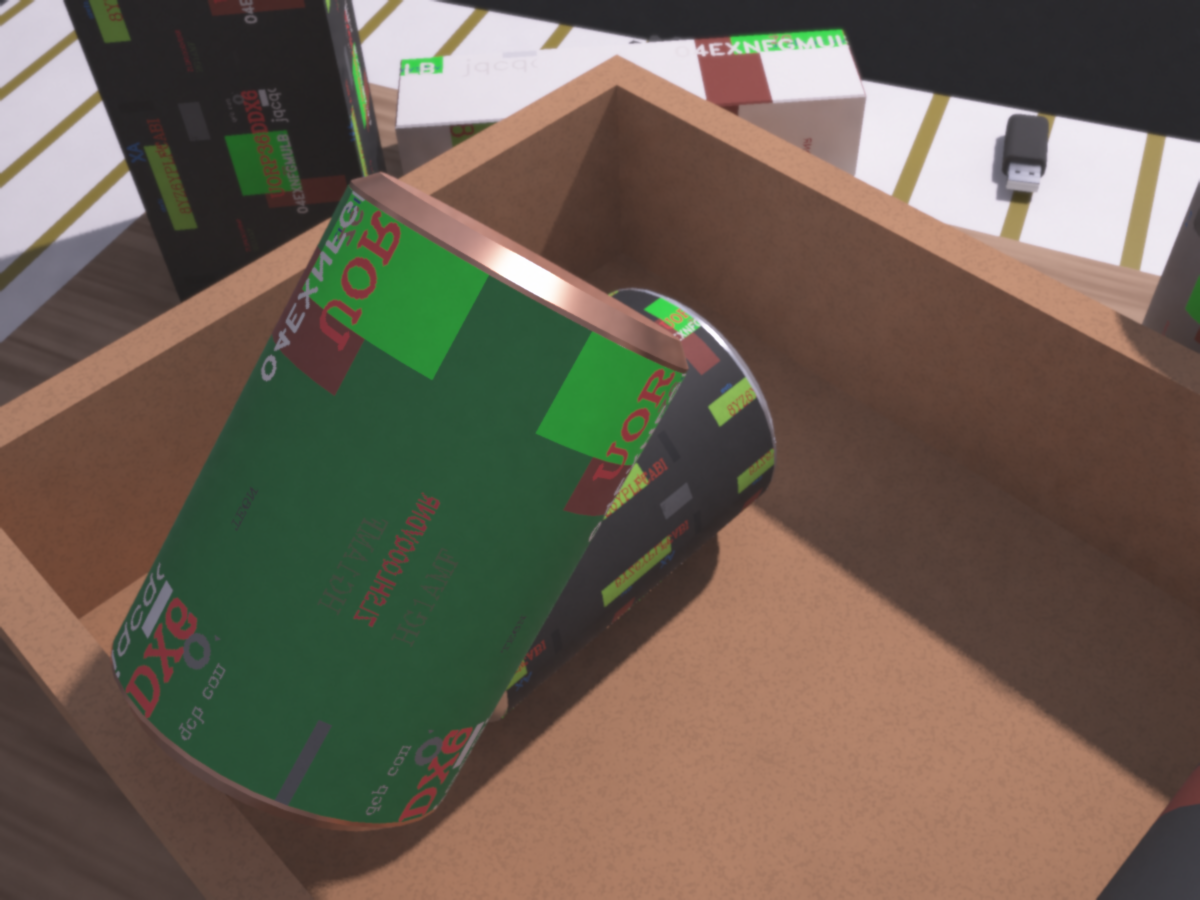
how much farther is the USB stick at (1025, 151) compared to the point at (941, 465)
Reply in plain English.
=> Subtracting the depth of the point at (941, 465) from that of the USB stick at (1025, 151) gives 0.094 m.
What's the depth to the can at (388, 514)? Reply in plain English.
=> The can at (388, 514) sits 0.211 m from the camera.
Need depth of the point at (1085, 651) from the camera. Reply in plain English.
=> By my estimate, the point at (1085, 651) is 0.346 m from the camera.
For the point at (872, 574) and the point at (136, 742), which is farther from the camera? Reply in plain English.
=> Comparing the point at (872, 574) with the point at (136, 742), the object at greater depth is the point at (872, 574).
